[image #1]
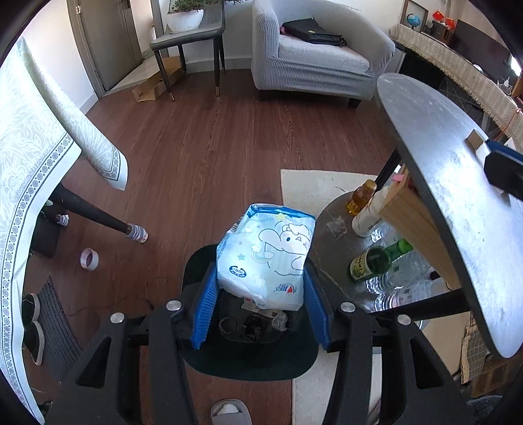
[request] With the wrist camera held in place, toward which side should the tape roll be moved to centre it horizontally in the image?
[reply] right
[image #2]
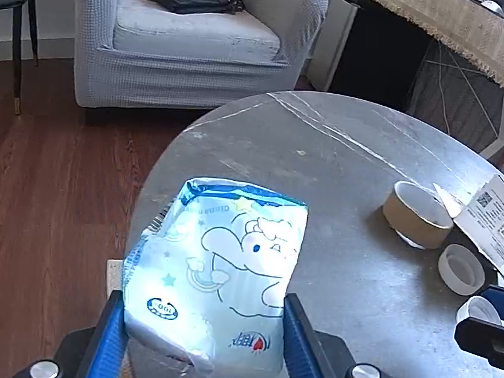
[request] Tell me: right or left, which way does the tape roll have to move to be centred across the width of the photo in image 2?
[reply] left
